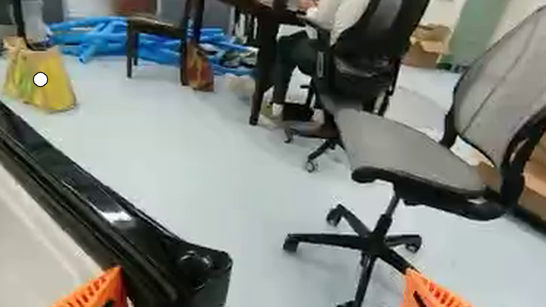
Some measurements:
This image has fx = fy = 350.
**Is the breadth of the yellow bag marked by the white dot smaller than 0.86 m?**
yep

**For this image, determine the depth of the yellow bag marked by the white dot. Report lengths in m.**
1.96

